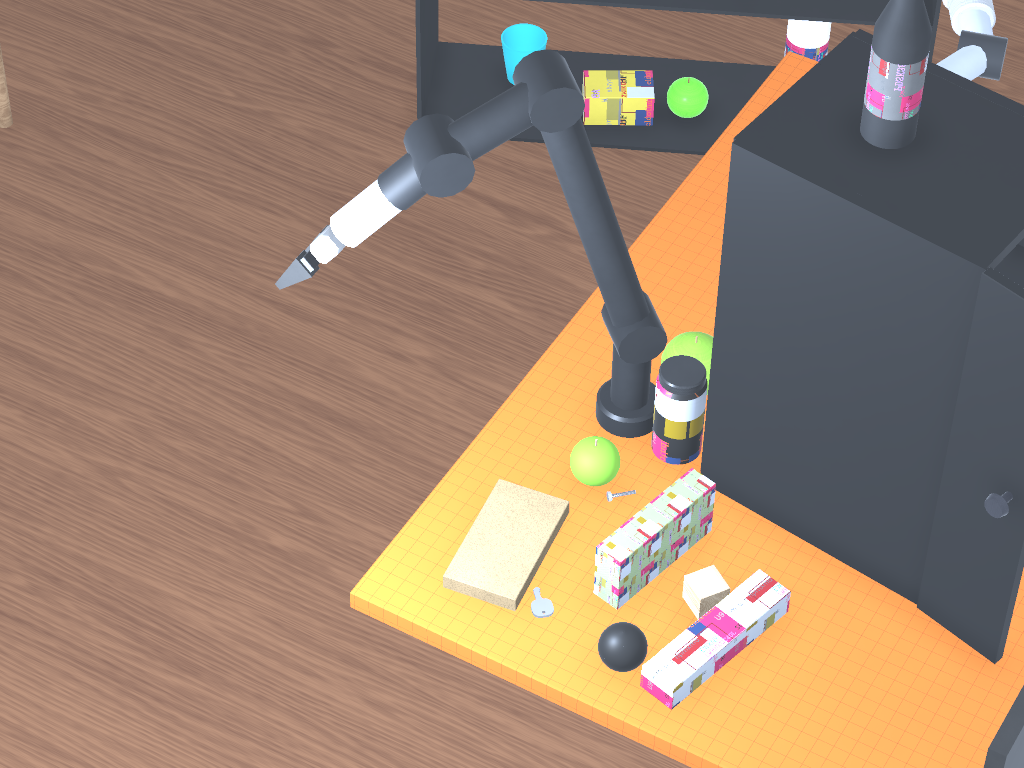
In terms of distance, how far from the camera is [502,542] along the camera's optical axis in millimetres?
3107

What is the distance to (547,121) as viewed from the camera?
9.348ft

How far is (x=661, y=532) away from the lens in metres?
3.046

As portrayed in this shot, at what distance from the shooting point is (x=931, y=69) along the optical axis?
2.910 metres

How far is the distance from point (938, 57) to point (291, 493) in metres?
1.582

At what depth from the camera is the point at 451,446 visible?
4199mm

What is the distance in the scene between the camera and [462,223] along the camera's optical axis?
14.975ft

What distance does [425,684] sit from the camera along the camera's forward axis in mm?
3868

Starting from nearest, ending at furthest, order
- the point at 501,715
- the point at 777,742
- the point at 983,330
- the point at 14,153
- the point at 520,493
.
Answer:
the point at 983,330
the point at 777,742
the point at 520,493
the point at 501,715
the point at 14,153

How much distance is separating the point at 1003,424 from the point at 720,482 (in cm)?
48.7

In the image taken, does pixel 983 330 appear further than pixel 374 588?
No

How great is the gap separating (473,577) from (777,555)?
0.365m

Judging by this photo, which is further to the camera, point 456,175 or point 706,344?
point 706,344

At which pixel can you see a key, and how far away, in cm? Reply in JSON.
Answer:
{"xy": [541, 605], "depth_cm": 306.4}

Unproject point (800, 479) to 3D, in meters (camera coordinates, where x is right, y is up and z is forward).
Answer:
(0.337, -0.112, 3.080)

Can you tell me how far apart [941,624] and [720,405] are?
0.360m

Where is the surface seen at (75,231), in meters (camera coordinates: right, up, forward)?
(-0.752, 0.263, 4.537)

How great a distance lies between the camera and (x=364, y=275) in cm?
447.0
